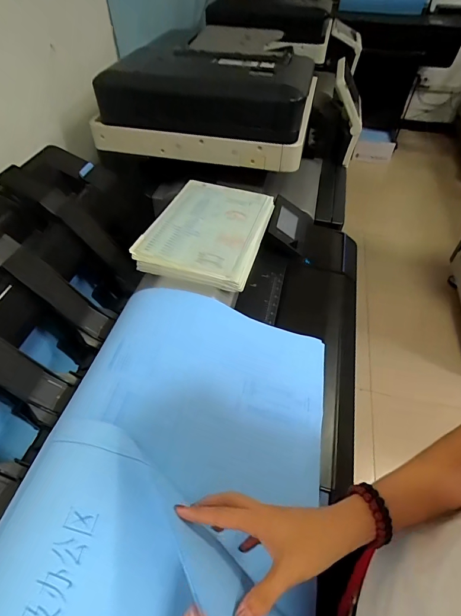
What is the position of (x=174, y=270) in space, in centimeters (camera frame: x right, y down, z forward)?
(-10.8, -7.1, 68.7)

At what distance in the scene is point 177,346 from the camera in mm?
606

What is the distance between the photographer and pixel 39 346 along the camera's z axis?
73.6 centimetres

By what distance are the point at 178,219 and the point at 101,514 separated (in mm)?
560

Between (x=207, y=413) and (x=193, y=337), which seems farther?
(x=193, y=337)

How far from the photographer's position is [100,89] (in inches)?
39.30

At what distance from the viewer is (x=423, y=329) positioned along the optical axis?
2124 mm

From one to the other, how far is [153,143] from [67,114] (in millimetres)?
332

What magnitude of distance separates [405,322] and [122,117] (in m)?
1.895

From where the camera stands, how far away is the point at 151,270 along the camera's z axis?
2.298ft

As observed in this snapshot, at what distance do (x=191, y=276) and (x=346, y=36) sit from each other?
242.9cm

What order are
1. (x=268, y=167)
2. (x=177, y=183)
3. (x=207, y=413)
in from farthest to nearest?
(x=177, y=183)
(x=268, y=167)
(x=207, y=413)

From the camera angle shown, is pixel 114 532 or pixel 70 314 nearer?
pixel 114 532

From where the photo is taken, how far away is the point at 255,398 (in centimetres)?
58.6

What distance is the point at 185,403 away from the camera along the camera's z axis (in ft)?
1.773

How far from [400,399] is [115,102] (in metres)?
1.576

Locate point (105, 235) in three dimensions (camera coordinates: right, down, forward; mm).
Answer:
(-273, -158, 777)

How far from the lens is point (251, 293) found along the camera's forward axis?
772mm

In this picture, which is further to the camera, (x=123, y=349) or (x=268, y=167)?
(x=268, y=167)

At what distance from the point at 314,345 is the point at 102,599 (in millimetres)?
485

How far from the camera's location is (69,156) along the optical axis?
2.810 feet

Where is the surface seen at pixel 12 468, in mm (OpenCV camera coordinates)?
(-322, 236, 526)

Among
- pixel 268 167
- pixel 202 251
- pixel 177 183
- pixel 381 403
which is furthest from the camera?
pixel 381 403
